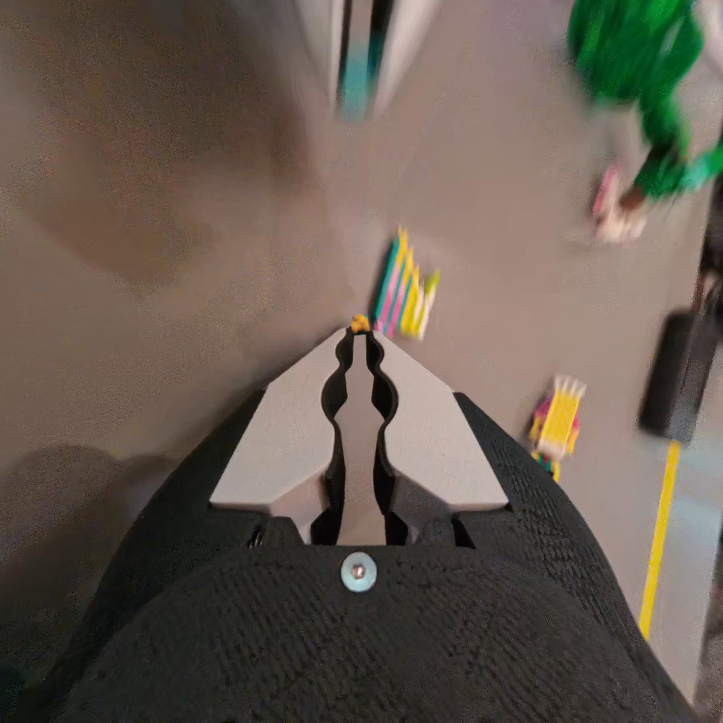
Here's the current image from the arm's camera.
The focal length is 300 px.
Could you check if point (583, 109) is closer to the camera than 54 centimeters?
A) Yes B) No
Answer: A
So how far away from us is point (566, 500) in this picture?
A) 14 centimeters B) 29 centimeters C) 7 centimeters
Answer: C
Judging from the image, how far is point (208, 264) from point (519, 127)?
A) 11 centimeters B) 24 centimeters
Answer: B
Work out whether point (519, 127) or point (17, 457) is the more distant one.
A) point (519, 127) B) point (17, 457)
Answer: A
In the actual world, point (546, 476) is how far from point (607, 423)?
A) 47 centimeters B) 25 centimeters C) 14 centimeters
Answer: B
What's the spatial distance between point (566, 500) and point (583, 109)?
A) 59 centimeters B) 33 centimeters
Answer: B
